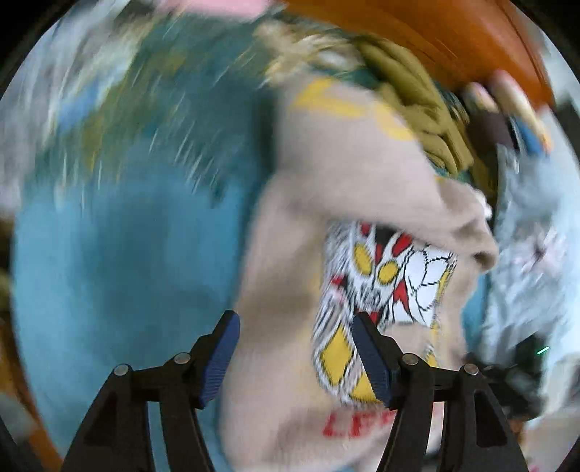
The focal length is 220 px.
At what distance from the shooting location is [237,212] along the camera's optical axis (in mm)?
183

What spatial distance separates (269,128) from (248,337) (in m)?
0.206

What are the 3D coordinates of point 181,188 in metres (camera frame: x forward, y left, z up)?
(0.168, 0.095, 0.056)

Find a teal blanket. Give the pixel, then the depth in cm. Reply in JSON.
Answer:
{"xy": [119, 254], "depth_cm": 14.2}

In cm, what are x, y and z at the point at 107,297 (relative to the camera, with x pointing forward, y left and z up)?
(13.3, 15.0, -3.5)

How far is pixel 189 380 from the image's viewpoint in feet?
0.210

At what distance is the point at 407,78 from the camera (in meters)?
0.271

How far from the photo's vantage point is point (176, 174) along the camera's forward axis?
168 mm

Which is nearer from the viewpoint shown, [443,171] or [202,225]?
[202,225]

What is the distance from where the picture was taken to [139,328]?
139 mm

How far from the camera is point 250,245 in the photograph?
0.179m

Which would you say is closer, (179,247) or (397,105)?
(179,247)

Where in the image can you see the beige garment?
(290, 254)

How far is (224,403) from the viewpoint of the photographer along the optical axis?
0.486 feet

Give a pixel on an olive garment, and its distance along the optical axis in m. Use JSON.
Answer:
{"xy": [410, 108], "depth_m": 0.274}

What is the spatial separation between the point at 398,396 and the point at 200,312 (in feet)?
0.488

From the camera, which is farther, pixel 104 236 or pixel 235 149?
pixel 235 149

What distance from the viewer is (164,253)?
15.6cm

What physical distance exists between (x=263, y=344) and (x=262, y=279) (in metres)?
0.053
